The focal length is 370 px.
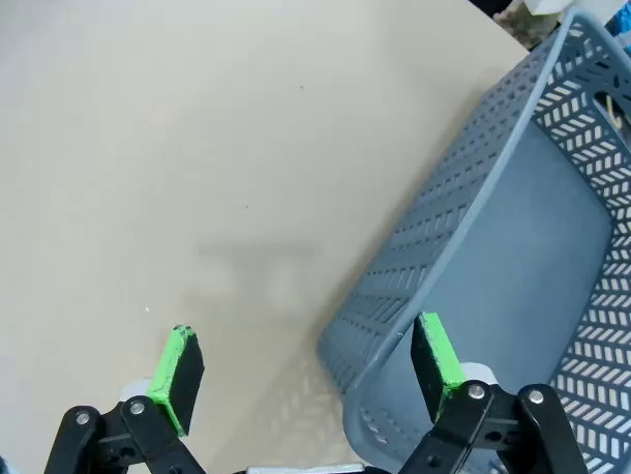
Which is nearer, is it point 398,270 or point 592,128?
point 398,270

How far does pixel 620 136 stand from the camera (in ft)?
0.778

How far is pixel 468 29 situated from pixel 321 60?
6.16 inches

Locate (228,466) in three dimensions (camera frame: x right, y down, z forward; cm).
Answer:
(-6.2, 16.1, 22.8)

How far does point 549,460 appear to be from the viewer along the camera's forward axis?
6.3 centimetres

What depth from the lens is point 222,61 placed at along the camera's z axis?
255 millimetres

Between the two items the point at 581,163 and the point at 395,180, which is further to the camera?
the point at 581,163

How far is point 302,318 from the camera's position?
248 mm

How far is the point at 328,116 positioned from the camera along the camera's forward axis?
0.869 feet

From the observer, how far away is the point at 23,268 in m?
0.215

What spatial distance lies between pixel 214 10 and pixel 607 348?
425 mm

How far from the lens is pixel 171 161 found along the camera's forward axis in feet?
0.794

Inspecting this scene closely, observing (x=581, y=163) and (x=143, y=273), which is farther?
(x=581, y=163)

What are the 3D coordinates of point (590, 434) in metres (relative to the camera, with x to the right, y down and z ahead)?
(0.206, 0.146, 0.200)

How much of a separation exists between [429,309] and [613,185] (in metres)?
0.230

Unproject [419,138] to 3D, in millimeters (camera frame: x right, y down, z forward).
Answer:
(80, -76, 277)

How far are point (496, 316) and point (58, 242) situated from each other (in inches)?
13.15

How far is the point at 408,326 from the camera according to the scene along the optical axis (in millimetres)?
128

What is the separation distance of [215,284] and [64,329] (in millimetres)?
117

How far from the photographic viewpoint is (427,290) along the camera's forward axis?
0.428 feet

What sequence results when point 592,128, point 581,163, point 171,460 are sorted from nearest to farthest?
point 171,460
point 592,128
point 581,163

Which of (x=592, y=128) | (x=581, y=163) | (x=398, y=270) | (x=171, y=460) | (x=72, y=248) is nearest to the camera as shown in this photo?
(x=171, y=460)

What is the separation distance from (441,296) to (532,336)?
0.335 ft
